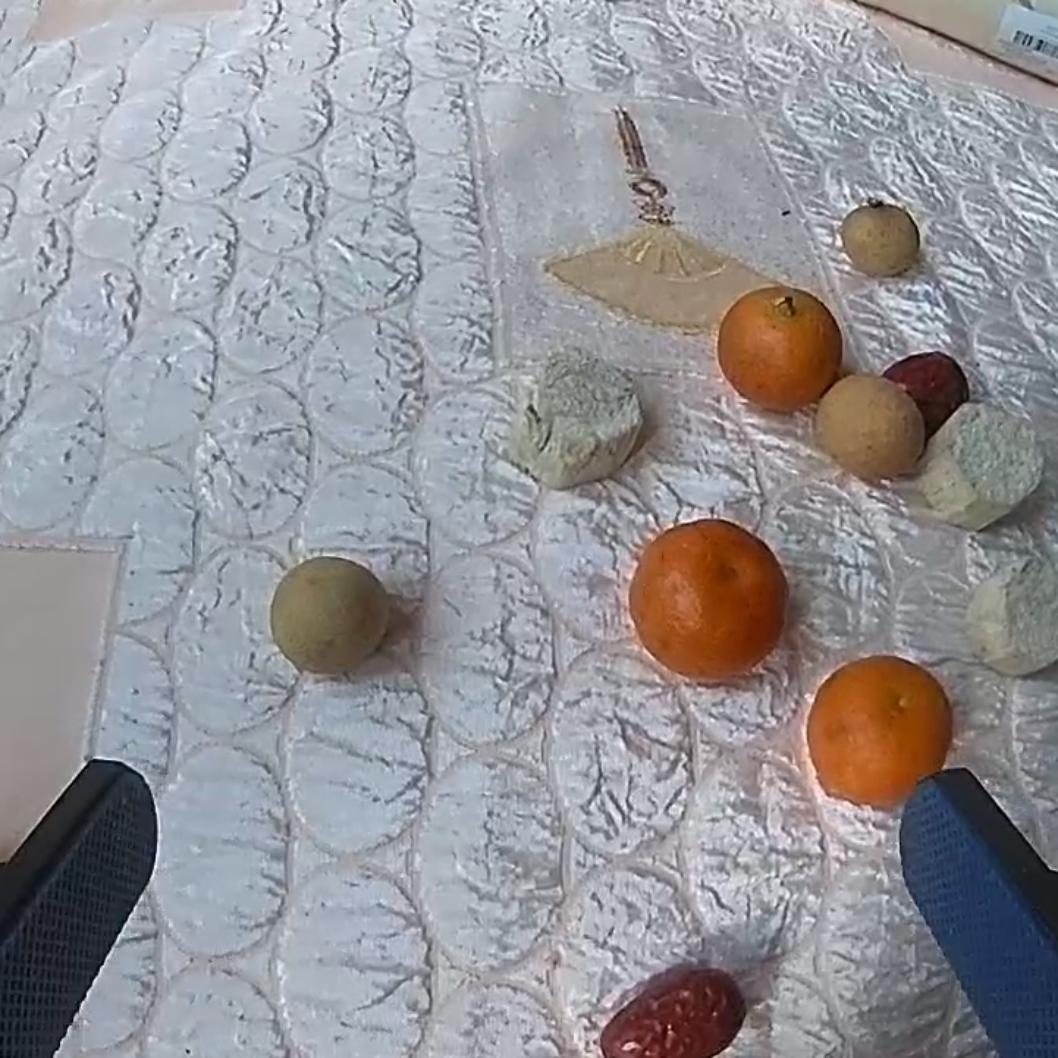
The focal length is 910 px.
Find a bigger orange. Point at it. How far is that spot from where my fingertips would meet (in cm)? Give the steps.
Where the fingertips would meet: at (524, 769), depth ≈ 13.1 cm
Bigger orange: at (705, 596), depth ≈ 17.9 cm
Ahead = object depth - fingertip depth = 17.9 - 13.1 = 4.8 cm
Right of the fingertips ≈ 3.6 cm
Down from the fingertips ≈ -2.2 cm
Total distance = √(ahead² + right² + down²) = √(4.8² + 3.6² + (-2.2)²) = 6.4 cm
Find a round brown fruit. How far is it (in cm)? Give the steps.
Position in the image: (327, 617)
Edges: (269, 615), (388, 615)
Span in the image = 388 - 269 = 119 px
Physical span ≈ 2.4 cm
Depth = focal length · physical span / span in the image = 910 · 2.4 / 119 = 18.4 cm
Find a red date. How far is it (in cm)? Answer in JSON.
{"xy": [671, 1023], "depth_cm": 14.9}
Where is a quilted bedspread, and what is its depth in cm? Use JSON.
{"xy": [184, 279], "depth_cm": 24.1}
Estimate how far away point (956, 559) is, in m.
0.219
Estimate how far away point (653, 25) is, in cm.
32.8
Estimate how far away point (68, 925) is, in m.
0.083
